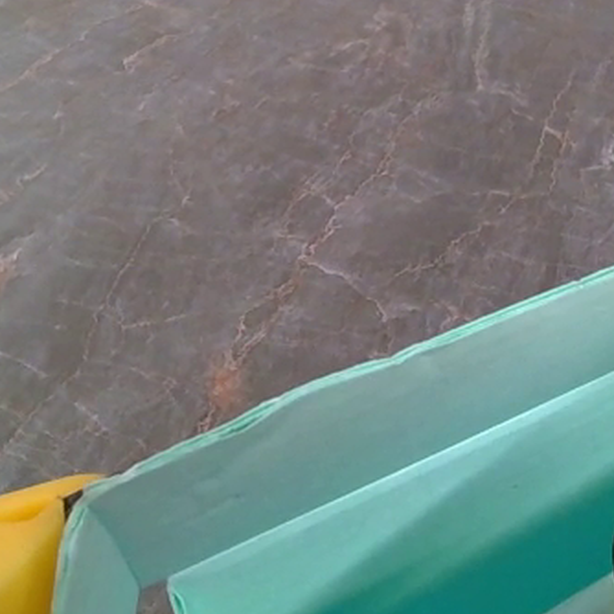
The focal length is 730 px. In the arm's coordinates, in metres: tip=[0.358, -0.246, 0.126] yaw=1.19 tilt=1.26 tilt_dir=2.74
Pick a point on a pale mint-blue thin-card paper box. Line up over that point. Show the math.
Pale mint-blue thin-card paper box: at (383, 521)
Going straight down, the gripper lands at: (369, 580)
Gap right in the picture ≈ 0.002 m
Gap up in the picture ≈ 0.005 m
Picture right, in the arm's axes = (cos(yaw), sin(yaw)) = (cos(1.19), sin(1.19)) = (0.372, 0.928)
Picture up, in the arm's axes = (-sin(yaw), cos(yaw)) = (-0.928, 0.372)
Move = gap right × picture right + gap up × picture up = 0.002 × (0.372, 0.928) + 0.005 × (-0.928, 0.372) = (-0.004, 0.004) m
Target = tip + move = (0.358, -0.246) + (-0.004, 0.004) = (0.354, -0.242) m
Distance to move = √((-0.004)² + 0.004²) = 0.006 m
Lined up already (within 0.02 m)? 0.006 < 0.02, so yes
